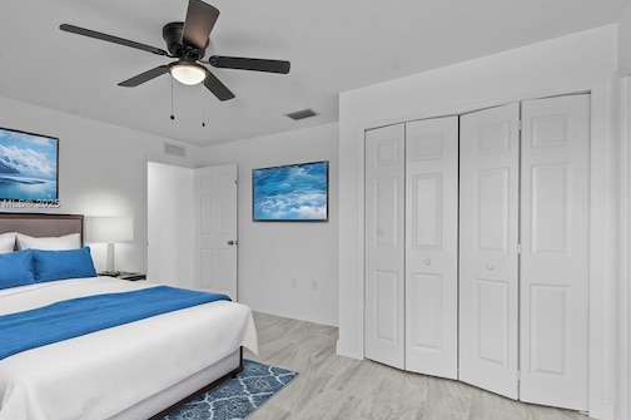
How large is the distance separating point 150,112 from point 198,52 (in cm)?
215

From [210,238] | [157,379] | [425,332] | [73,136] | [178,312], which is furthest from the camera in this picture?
[210,238]

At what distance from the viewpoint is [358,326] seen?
10.8ft

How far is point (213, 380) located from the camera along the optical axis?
258 cm

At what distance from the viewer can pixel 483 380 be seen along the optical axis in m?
2.70

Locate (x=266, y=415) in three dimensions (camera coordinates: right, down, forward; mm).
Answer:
(-330, 1349, 2289)

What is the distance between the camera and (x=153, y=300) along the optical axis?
2.64m

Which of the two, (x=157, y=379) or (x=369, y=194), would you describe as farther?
(x=369, y=194)

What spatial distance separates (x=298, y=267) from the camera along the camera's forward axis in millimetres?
4558

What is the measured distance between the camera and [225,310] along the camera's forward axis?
2.63 metres

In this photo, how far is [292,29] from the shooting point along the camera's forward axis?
229 centimetres

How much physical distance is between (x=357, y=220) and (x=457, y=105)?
1287mm

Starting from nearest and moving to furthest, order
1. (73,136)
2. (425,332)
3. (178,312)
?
(178,312) → (425,332) → (73,136)

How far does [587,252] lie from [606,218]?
24cm

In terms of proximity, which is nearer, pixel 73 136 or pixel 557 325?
pixel 557 325

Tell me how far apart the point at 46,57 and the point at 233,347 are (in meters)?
2.66

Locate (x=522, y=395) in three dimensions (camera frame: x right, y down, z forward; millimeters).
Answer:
(1451, 1302, 2530)

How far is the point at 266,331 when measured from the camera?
4.03 metres

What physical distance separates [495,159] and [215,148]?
408 cm

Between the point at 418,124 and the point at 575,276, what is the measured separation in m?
1.57

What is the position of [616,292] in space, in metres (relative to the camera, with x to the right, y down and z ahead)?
(1.88, 0.52, 2.27)

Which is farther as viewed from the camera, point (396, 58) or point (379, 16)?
point (396, 58)

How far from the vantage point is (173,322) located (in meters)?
2.23
